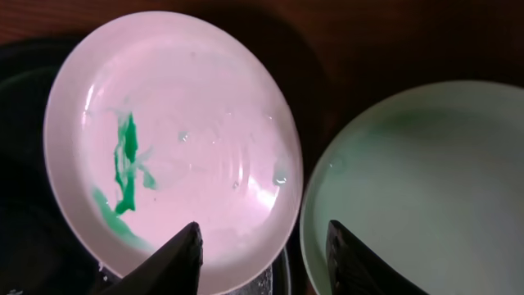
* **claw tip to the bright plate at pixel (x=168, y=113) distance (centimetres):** 13.3
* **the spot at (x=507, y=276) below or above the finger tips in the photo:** below
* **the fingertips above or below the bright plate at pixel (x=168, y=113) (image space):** below
